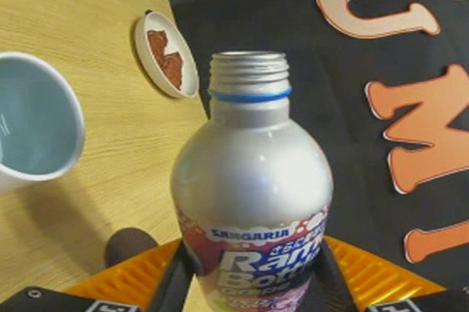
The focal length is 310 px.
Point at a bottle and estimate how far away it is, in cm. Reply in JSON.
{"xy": [252, 174], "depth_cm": 10.3}
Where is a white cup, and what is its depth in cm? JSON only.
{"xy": [11, 133], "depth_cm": 17.8}
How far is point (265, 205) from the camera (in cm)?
10.2
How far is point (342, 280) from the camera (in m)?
0.101
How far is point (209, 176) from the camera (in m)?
0.106
